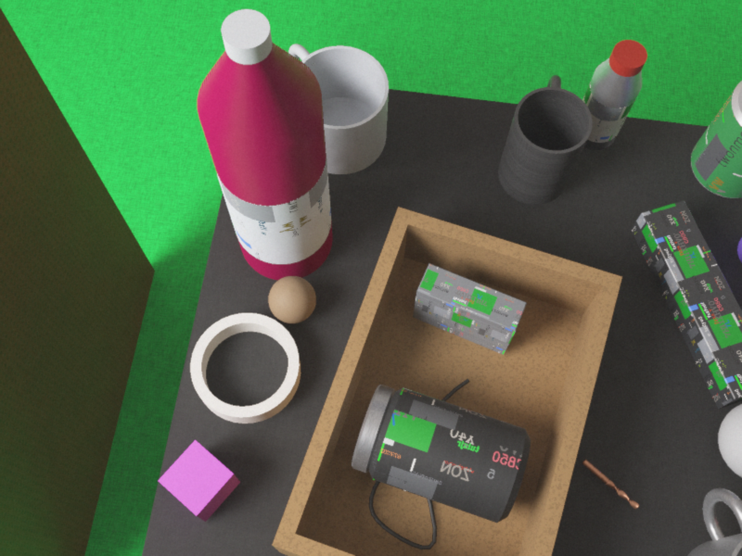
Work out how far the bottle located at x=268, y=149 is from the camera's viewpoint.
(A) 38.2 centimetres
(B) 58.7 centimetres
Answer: (B) 58.7 centimetres
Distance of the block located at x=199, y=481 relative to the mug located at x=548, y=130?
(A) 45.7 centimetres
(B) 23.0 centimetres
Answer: (A) 45.7 centimetres
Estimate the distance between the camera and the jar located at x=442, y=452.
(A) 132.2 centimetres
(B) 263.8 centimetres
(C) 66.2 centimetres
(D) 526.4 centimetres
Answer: (C) 66.2 centimetres
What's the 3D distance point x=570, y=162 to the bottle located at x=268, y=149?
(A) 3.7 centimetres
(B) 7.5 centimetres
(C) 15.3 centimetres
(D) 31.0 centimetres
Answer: (D) 31.0 centimetres
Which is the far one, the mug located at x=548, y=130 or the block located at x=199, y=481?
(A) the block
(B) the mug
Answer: (B) the mug
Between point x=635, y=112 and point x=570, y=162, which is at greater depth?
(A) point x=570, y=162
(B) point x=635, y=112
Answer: (B) point x=635, y=112
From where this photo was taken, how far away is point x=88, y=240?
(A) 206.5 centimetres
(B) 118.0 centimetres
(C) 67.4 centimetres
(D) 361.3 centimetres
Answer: (B) 118.0 centimetres
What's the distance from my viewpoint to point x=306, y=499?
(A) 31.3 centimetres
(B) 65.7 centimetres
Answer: (B) 65.7 centimetres
